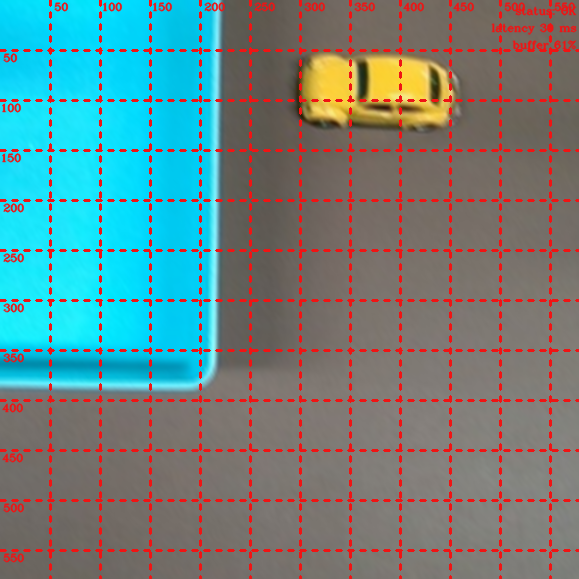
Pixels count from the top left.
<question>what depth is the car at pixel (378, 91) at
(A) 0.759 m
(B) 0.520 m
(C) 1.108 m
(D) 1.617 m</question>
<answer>B</answer>
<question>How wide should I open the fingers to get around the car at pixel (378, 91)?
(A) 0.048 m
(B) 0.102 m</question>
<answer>A</answer>
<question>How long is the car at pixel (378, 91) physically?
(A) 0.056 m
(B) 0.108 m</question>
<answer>B</answer>
